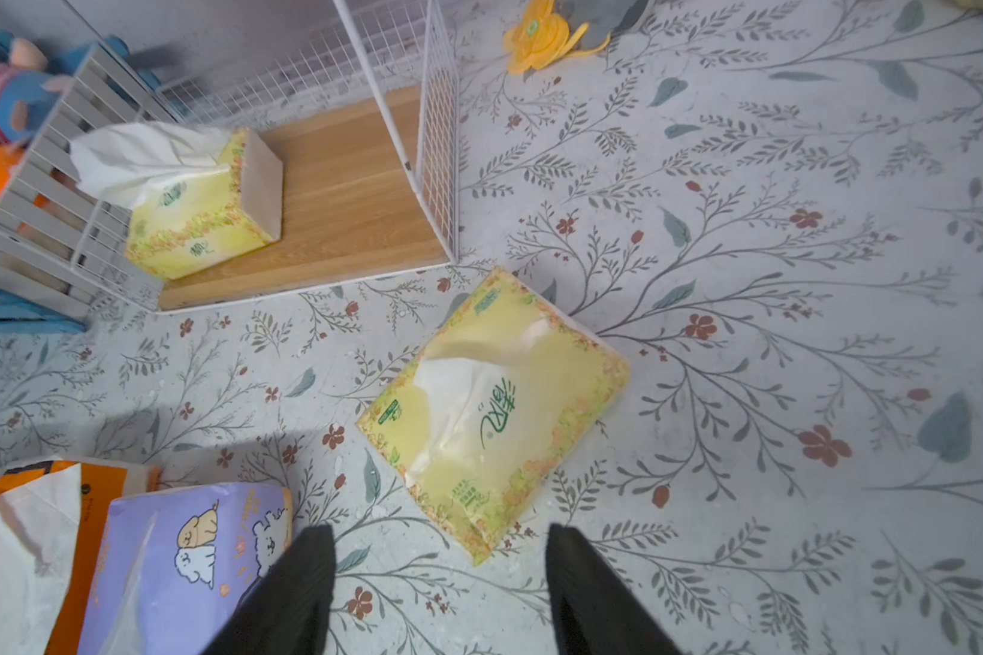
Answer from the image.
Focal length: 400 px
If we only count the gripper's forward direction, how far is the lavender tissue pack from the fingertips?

80 millimetres

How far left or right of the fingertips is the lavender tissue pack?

133 millimetres left

